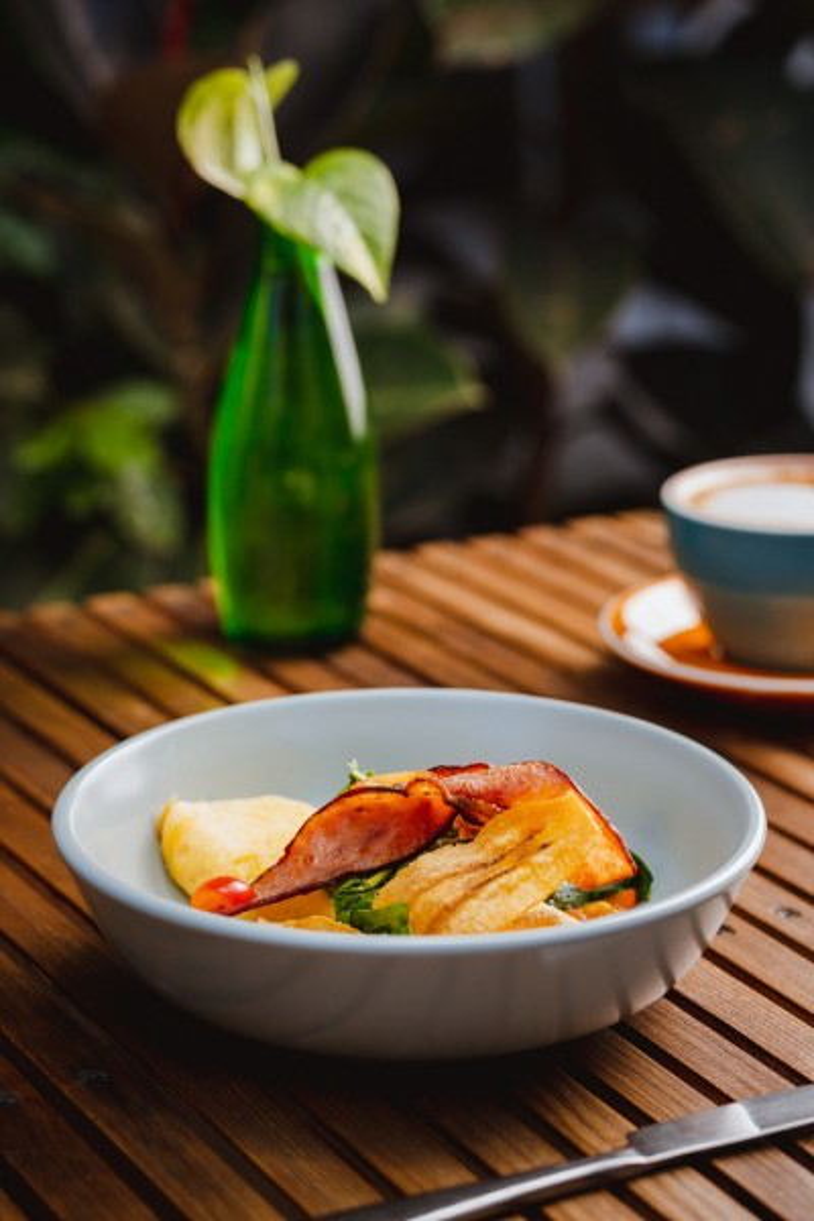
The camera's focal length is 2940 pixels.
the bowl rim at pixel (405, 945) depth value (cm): 80.3
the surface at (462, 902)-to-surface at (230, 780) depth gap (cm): 16.4
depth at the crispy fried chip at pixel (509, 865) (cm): 86.2
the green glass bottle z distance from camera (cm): 126.0
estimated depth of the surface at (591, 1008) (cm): 83.9
